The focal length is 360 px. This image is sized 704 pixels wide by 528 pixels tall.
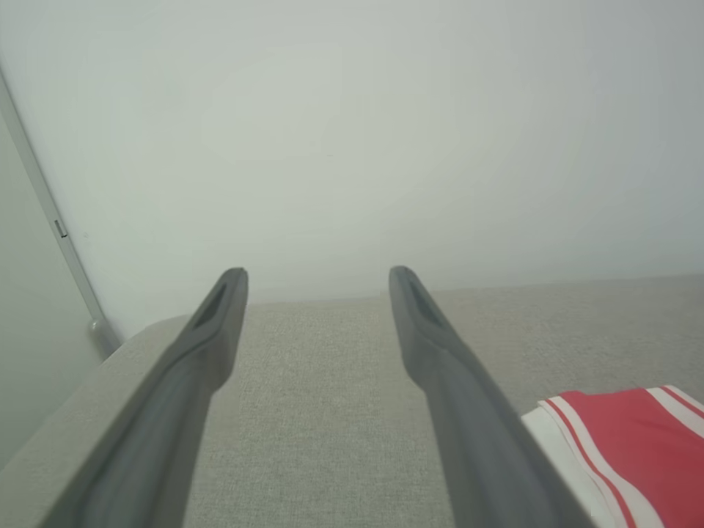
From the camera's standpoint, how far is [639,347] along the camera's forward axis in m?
0.335

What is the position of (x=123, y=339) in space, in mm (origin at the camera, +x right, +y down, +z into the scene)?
(-520, 173, 790)

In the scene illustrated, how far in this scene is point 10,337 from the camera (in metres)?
0.551

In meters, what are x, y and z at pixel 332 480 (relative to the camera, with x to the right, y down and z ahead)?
(-0.014, 0.149, 0.250)

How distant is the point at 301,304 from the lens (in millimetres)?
507

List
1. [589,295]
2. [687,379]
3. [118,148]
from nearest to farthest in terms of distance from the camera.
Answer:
1. [687,379]
2. [589,295]
3. [118,148]

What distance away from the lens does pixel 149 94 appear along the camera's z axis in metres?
0.566

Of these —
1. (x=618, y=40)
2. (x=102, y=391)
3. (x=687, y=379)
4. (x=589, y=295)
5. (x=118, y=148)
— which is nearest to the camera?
(x=687, y=379)

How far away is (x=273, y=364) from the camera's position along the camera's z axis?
372 mm

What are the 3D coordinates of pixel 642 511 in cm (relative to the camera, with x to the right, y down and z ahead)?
(15.1, 12.9, 19.0)

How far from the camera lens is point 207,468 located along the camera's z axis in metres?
0.268

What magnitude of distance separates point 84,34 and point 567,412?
0.799 m

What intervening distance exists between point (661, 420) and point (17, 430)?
32.94 inches

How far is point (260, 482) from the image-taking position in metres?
0.255

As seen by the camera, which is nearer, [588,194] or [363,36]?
[363,36]

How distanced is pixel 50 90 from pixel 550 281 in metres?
0.945

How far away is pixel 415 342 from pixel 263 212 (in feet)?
1.974

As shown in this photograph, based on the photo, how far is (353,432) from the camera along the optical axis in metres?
0.284

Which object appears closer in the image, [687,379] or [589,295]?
[687,379]

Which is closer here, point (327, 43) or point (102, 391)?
point (102, 391)

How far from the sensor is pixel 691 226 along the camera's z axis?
627mm

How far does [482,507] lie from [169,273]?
764 millimetres

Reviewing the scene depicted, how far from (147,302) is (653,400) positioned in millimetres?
806
